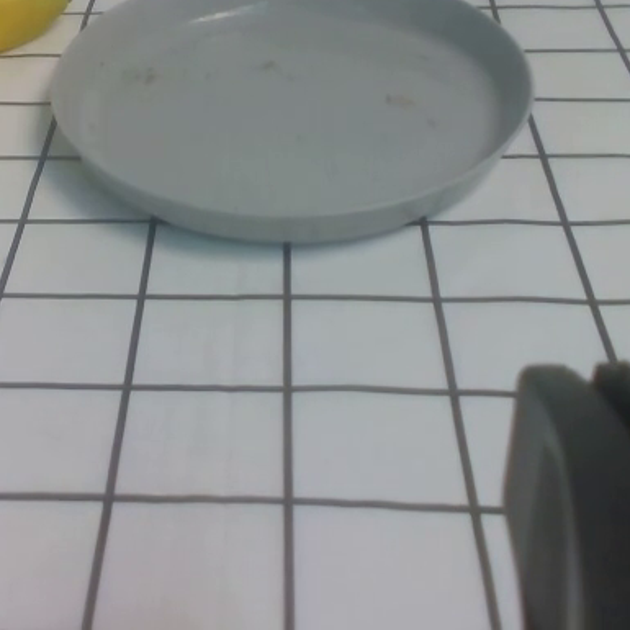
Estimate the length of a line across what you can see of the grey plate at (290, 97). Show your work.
Real size: about 18.9 cm
Edge pixels: (51, 104), (531, 104)
Size in the image = 531 - 51 = 480 px
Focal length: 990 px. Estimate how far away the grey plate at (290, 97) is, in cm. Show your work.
Distance = focal length * real size / size in the image = 990 * 18.9 / 480 = 39.0 cm
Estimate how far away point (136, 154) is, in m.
0.39
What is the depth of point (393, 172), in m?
0.38
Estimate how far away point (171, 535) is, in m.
0.27
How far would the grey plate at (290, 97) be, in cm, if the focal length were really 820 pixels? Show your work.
Distance = focal length * real size / size in the image = 820 * 18.9 / 480 = 32.3 cm
